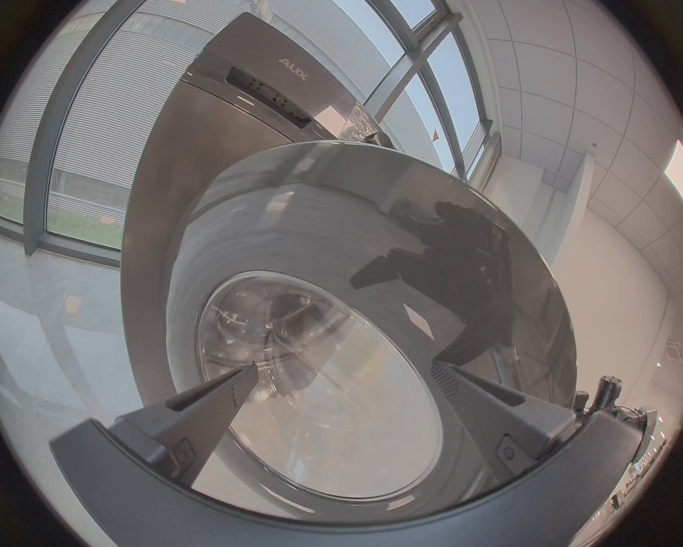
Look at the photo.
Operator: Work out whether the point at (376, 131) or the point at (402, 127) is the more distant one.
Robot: the point at (402, 127)
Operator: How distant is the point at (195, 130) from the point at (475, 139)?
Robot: 290.2 centimetres
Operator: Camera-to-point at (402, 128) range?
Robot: 112.1 centimetres
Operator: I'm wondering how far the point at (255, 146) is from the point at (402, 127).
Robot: 142.4 centimetres
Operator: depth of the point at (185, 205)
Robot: 17.9 centimetres
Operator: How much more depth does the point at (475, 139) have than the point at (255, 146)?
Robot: 151.4 centimetres
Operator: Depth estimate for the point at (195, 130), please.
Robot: 13.9 centimetres
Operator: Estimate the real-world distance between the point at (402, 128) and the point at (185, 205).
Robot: 151.5 centimetres
